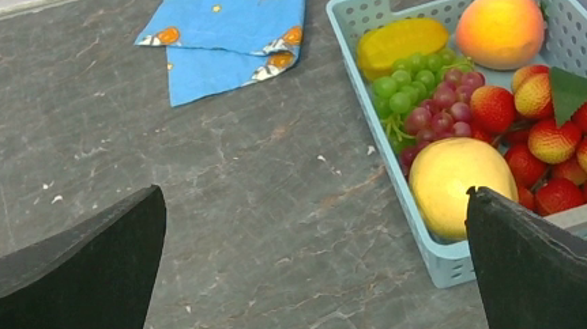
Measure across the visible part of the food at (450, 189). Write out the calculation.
Real size ≈ 6.7 cm
Endpoints: (419, 206), (505, 162)
Size in the image = sqrt((505 - 419)^2 + (206 - 162)^2) = 97 px
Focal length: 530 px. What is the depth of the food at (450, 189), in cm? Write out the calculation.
Depth = focal length * real size / size in the image = 530 * 6.7 / 97 = 36.6 cm
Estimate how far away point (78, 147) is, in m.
0.568
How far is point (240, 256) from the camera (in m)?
0.455
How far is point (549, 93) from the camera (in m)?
0.402
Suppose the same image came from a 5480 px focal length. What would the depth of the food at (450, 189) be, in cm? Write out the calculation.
Depth = focal length * real size / size in the image = 5480 * 6.7 / 97 = 378.5 cm
